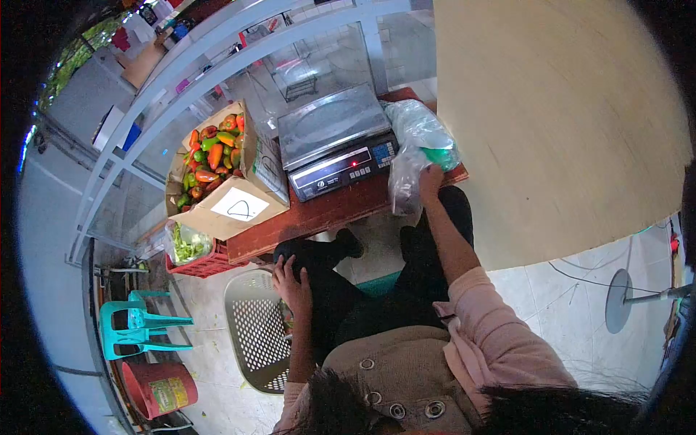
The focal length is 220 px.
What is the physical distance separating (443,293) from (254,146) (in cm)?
59.0

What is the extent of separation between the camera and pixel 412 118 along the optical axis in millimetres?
665

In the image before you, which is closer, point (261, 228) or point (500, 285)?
point (261, 228)

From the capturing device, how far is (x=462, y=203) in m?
0.542

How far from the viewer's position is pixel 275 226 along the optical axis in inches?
27.58

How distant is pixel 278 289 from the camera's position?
1.686 feet

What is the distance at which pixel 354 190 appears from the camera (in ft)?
2.195

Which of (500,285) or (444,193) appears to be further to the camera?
(500,285)

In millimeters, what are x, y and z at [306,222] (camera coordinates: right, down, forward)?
(-159, 27, 683)

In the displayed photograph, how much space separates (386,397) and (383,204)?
52.9 centimetres

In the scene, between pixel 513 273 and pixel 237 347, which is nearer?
pixel 237 347

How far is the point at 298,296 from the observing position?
47.6 centimetres

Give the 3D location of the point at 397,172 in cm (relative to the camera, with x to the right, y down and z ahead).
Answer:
(10.4, -10.6, 57.1)

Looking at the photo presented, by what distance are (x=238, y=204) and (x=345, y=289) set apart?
38.5cm

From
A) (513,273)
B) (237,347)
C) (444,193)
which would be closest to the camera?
(444,193)

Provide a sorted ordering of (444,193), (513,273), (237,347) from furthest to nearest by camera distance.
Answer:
(513,273) > (237,347) > (444,193)

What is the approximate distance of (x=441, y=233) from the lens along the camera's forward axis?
1.488ft

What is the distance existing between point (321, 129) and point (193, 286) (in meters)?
1.395

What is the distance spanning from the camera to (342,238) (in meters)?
1.004

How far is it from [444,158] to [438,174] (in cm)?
15.0

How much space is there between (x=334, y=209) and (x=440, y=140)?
395 mm

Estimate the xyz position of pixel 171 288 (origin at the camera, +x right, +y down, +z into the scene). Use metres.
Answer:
(-1.478, 0.598, 1.231)

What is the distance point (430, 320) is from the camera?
1.283ft
